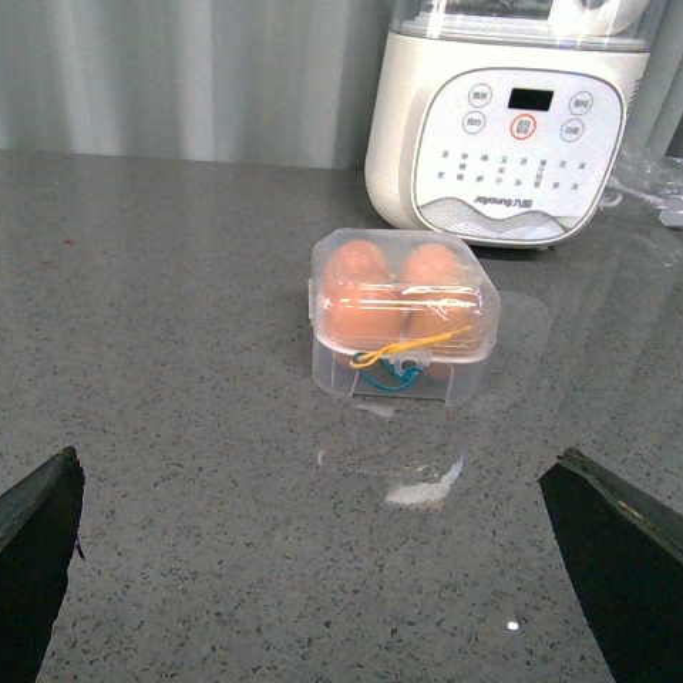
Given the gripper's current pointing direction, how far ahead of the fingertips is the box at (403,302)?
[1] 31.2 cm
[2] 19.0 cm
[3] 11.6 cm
2
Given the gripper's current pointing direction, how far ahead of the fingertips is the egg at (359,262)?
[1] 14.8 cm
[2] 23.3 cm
2
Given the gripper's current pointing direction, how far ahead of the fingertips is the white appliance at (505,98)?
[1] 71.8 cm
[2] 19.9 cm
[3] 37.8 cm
3
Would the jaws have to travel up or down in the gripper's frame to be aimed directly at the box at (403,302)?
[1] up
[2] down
2
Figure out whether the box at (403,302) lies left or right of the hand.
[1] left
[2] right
2
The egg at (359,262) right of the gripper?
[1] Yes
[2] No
1
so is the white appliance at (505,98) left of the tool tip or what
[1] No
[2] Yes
1
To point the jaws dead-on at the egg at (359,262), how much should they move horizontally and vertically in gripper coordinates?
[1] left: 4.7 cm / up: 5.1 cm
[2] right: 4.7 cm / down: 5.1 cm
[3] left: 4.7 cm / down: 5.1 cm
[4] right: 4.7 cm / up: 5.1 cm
2
